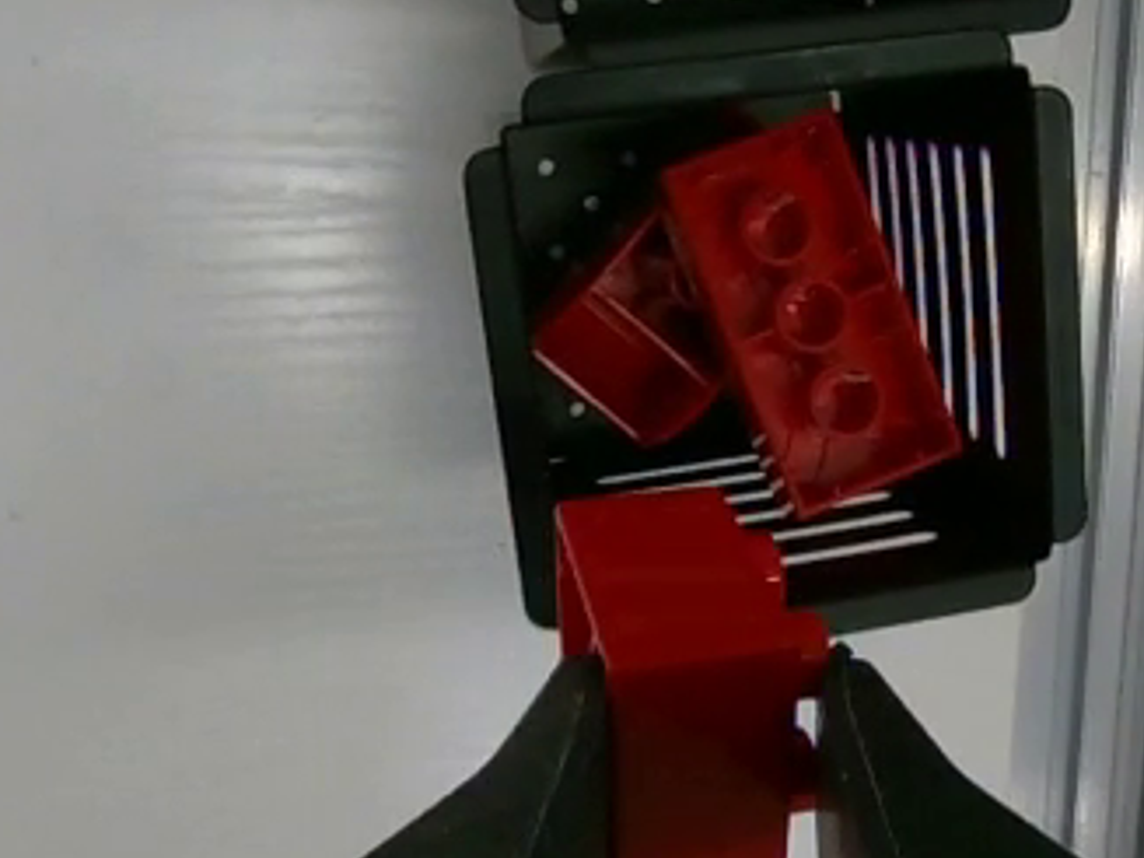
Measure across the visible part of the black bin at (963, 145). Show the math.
Physical span ~ 9.2 cm
Edge pixels: (490, 370), (1075, 315)
Span in the image = sqrt((1075 - 490)**2 + (370 - 315)**2) = 588 px
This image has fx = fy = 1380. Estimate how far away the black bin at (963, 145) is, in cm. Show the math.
Distance = focal length * physical span / span in the image = 1380 * 9.2 / 588 = 21.6 cm
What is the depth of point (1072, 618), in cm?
34.7
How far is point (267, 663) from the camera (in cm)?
30.2
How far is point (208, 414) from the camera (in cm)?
28.7
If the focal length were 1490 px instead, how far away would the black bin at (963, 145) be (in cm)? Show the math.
Distance = focal length * physical span / span in the image = 1490 * 9.2 / 588 = 23.3 cm
